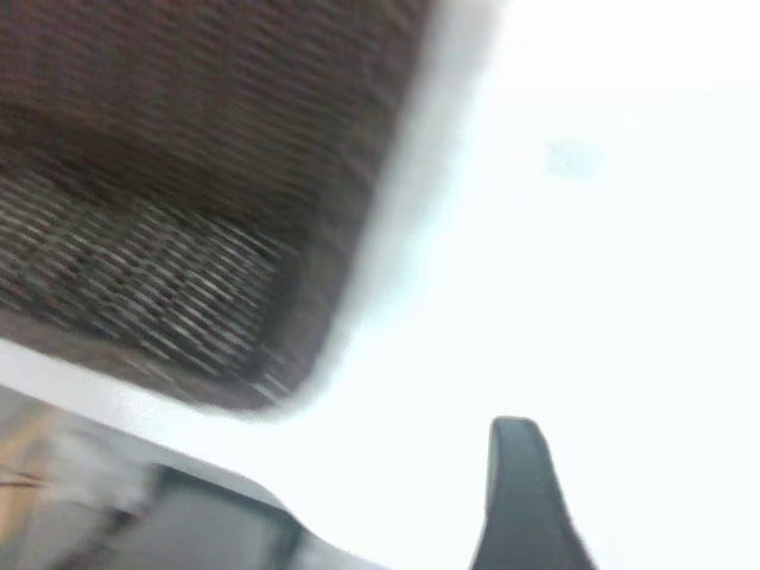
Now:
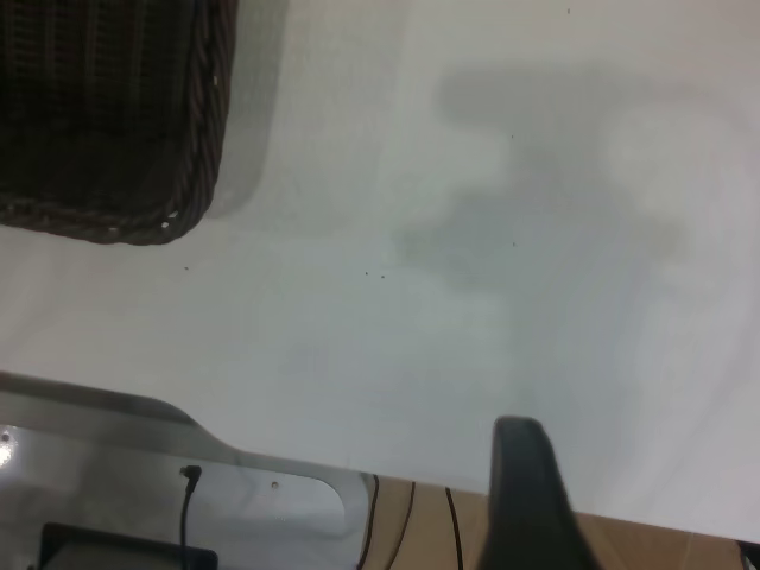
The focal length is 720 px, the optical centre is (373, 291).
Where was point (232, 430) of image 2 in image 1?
[329, 526]
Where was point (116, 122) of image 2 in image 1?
[227, 196]
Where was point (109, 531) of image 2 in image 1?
[220, 485]
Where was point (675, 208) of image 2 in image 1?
out of view
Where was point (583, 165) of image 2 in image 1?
out of view
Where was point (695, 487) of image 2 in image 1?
out of view
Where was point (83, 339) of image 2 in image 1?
[181, 407]
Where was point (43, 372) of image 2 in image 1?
[140, 431]
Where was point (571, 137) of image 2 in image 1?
out of view
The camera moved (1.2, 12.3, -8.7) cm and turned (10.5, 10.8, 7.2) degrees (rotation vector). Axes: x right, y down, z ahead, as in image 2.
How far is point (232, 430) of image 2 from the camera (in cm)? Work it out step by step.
Match in image 1: (329, 526)
Lens distortion: small
With the camera's turn undone = (329, 526) rotated by (-10.5, -10.8, -7.2) degrees = (222, 706)
Disparity in y = 706 - 430 = 276 px
Pixels from centre = 706 - 291 = 415 px
Depth = (focal length * move down - pixels from centre * move ahead) / disparity = (720 * 12.3 - 415 * (-8.7)) / 276 = (8856 - (-3610.5)) / 276 = 12466.5 / 276 = 45.2 cm
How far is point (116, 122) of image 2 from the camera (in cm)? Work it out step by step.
Match in image 1: (227, 196)
Lens distortion: small
With the camera's turn undone = (227, 196) rotated by (-10.5, -10.8, -7.2) degrees = (76, 356)
Disparity in y = 356 - 122 = 234 px
Pixels from centre = 356 - 291 = 65 px
Depth = (focal length * move down - pixels from centre * move ahead) / disparity = (720 * 12.3 - 65 * (-8.7)) / 234 = (8856 - (-565.5)) / 234 = 9421.5 / 234 = 40.3 cm
